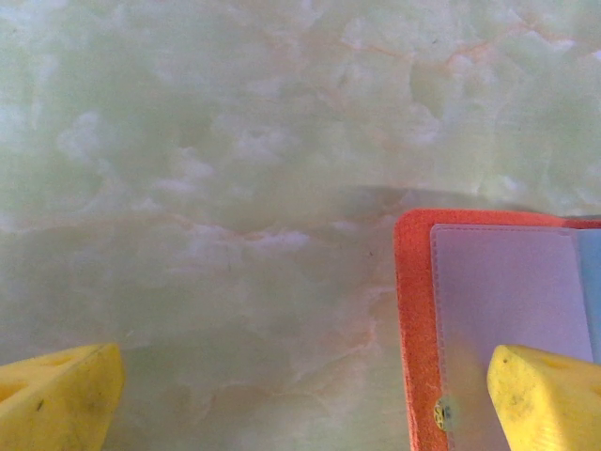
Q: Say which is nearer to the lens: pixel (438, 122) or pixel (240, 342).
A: Pixel (240, 342), I think.
